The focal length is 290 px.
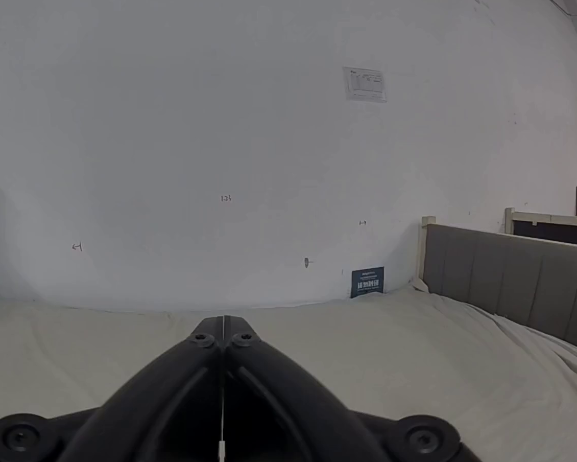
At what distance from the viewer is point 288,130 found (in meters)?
1.173

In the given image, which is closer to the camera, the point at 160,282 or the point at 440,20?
the point at 160,282

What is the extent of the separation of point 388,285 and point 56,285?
1.543m

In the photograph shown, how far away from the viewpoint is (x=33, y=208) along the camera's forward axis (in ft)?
2.988

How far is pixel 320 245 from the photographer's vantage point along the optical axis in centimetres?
127.4

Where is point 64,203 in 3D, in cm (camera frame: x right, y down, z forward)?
(-92.0, -9.2, 95.1)

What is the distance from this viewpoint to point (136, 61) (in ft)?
3.126

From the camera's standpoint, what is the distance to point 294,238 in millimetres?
1238

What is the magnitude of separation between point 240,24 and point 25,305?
1558 mm

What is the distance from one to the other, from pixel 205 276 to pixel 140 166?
523mm

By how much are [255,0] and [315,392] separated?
147.3 centimetres

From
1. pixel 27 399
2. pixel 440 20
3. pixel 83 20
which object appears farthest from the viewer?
pixel 440 20

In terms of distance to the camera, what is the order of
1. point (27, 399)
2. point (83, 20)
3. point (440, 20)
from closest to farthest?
point (27, 399) → point (83, 20) → point (440, 20)

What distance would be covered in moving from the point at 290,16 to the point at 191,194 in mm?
948

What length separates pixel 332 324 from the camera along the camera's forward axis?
1043mm

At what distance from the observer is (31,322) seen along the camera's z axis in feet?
2.399

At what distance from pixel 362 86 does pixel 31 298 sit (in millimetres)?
1845

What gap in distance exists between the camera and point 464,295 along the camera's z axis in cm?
104.7

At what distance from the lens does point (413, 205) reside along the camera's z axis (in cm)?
139.1

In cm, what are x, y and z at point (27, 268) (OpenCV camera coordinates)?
(-113.6, 21.7, 92.9)

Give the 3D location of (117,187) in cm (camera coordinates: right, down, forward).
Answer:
(-67.9, -16.2, 101.0)
